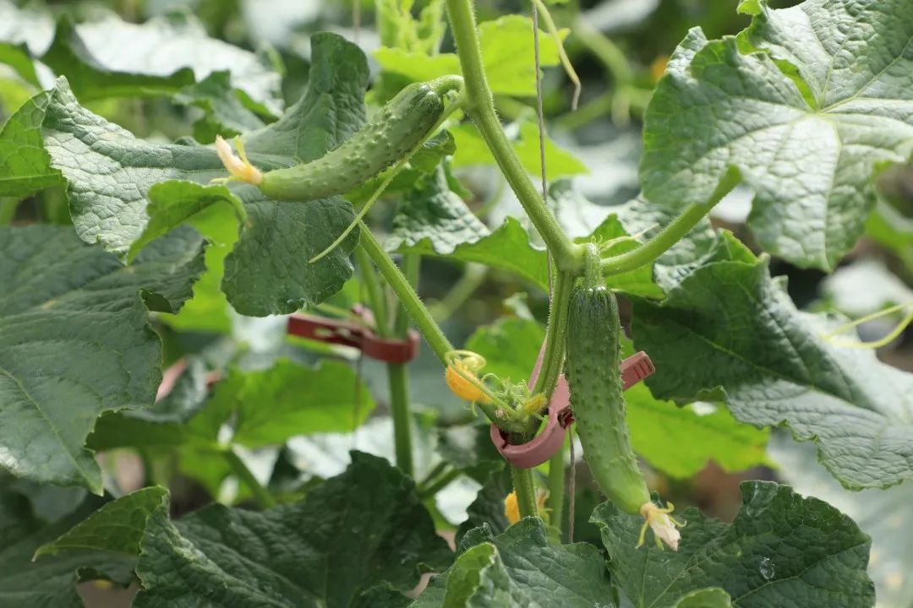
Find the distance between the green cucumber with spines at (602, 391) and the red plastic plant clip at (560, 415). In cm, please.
5 cm

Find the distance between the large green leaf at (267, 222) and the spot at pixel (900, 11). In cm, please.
22 cm

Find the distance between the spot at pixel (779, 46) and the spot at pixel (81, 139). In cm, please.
23 cm

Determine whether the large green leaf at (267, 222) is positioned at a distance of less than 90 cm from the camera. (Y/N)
Y

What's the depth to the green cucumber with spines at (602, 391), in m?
0.51 m

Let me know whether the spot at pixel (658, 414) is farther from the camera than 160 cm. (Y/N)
N

